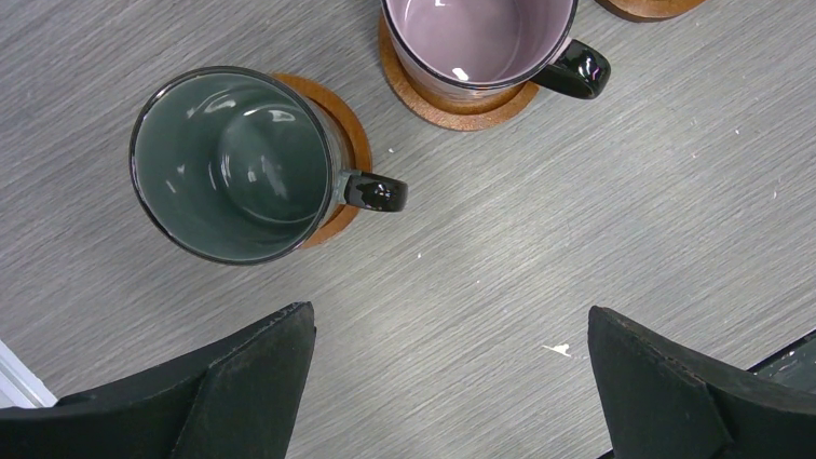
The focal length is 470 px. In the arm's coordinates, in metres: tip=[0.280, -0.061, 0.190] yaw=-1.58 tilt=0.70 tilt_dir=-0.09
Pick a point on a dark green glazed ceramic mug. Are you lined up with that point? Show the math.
Dark green glazed ceramic mug: at (243, 172)
Spot straight below the gripper: (434, 238)
Error right in the picture ≈ -0.119 m
Error up in the picture ≈ 0.046 m
Picture right, in the arm's axes = (cos(yaw), sin(yaw)) = (cos(-1.58), sin(-1.58)) = (-0.009, -1.000)
Picture up, in the arm's axes = (-sin(yaw), cos(yaw)) = (1.000, -0.009)
Move = error right · picture right + error up · picture up = -0.119 · (-0.009, -1.000) + 0.046 · (1.000, -0.009) = (0.047, 0.119) m
Target = tip + move = (0.280, -0.061) + (0.047, 0.119) = (0.327, 0.058) m
Length of the move = √(0.047² + 0.119²) = 0.128 m
Lined up (within 0.02 m)? 0.128 ≥ 0.02, so no
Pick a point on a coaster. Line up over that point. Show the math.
Coaster: at (475, 116)
Spot straight below the gripper: (434, 238)
Error right in the picture ≈ 0.025 m
Error up in the picture ≈ 0.080 m
Picture right, in the arm's axes = (cos(yaw), sin(yaw)) = (cos(-1.58), sin(-1.58)) = (-0.009, -1.000)
Picture up, in the arm's axes = (-sin(yaw), cos(yaw)) = (1.000, -0.009)
Move = error right · picture right + error up · picture up = 0.025 · (-0.009, -1.000) + 0.080 · (1.000, -0.009) = (0.080, -0.026) m
Target = tip + move = (0.280, -0.061) + (0.080, -0.026) = (0.360, -0.087) m
Length of the move = √(0.080² + (-0.026)²) = 0.084 m
Lined up before moving (within 0.02 m)? 0.084 ≥ 0.02, so no
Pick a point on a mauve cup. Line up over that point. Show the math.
Mauve cup: at (481, 43)
Spot straight below the gripper: (434, 238)
Error right in the picture ≈ 0.029 m
Error up in the picture ≈ 0.124 m
Picture right, in the arm's axes = (cos(yaw), sin(yaw)) = (cos(-1.58), sin(-1.58)) = (-0.009, -1.000)
Picture up, in the arm's axes = (-sin(yaw), cos(yaw)) = (1.000, -0.009)
Move = error right · picture right + error up · picture up = 0.029 · (-0.009, -1.000) + 0.124 · (1.000, -0.009) = (0.124, -0.030) m
Target = tip + move = (0.280, -0.061) + (0.124, -0.030) = (0.404, -0.091) m
Length of the move = √(0.124² + (-0.030)²) = 0.128 m
Lined up before moving (within 0.02 m)? 0.128 ≥ 0.02, so no
